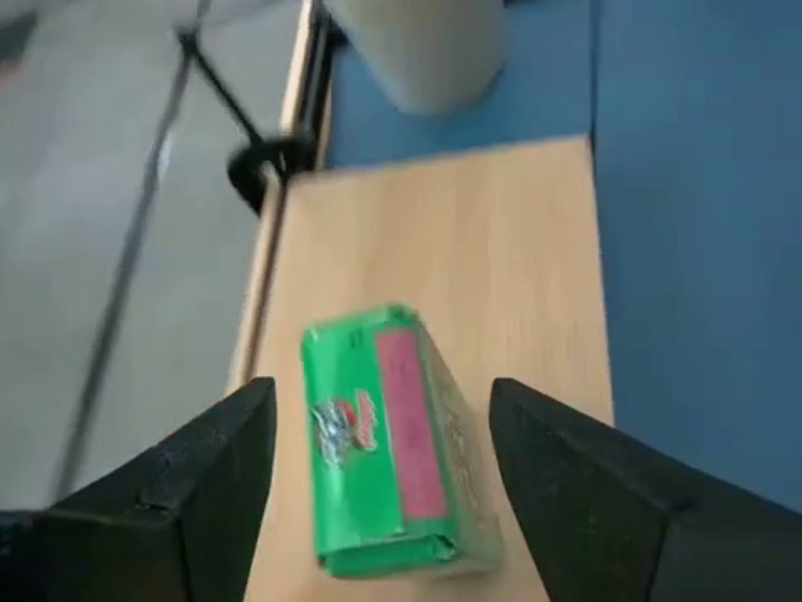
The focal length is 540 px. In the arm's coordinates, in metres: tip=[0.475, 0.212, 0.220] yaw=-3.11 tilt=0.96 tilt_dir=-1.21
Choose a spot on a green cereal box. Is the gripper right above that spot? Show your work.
Green cereal box: pixel (403, 520)
Spot straight below the gripper: (452, 462)
Offset right in the picture ≈ -0.013 m
Offset up in the picture ≈ -0.015 m
Picture right, in the arm's axes = (cos(yaw), sin(yaw)) = (cos(-3.11), sin(-3.11)) = (-1.000, -0.032)
Picture up, in the arm's axes = (-sin(yaw), cos(yaw)) = (0.032, -1.000)
Move = offset right · picture right + offset up · picture up = -0.013 · (-1.000, -0.032) + (-0.015) · (0.032, -1.000) = (0.013, 0.015) m
Goal = tip + move = (0.475, 0.212) + (0.013, 0.015) = (0.488, 0.227) m
Distance to move = √(0.013² + 0.015²) = 0.01985 m
Lined up (within 0.02 m)? 0.01985 < 0.02, so yes
